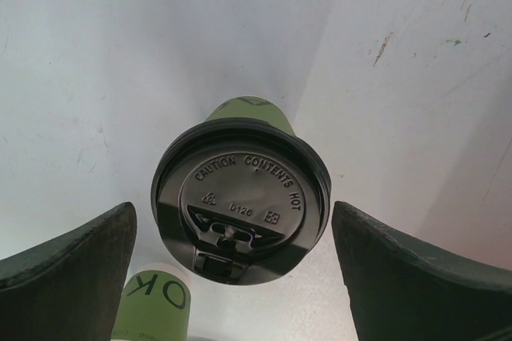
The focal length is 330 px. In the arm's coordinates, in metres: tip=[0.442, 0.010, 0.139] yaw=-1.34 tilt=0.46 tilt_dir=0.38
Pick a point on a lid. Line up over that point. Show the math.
Lid: at (241, 192)
Where the gripper would land: (234, 200)
Error right in the picture ≈ 0.003 m
Error up in the picture ≈ 0.004 m
Picture right, in the arm's axes = (cos(yaw), sin(yaw)) = (cos(-1.34), sin(-1.34)) = (0.229, -0.973)
Picture up, in the arm's axes = (-sin(yaw), cos(yaw)) = (0.973, 0.229)
Move = error right * picture right + error up * picture up = 0.003 * (0.229, -0.973) + 0.004 * (0.973, 0.229) = (0.005, -0.002) m
New position = tip + move = (0.442, 0.010) + (0.005, -0.002) = (0.447, 0.008) m
Length of the move = sqrt(0.005^2 + (-0.002)^2) = 0.005 m
Lined up to begin with (within 0.02 m)? 0.005 < 0.02, so yes
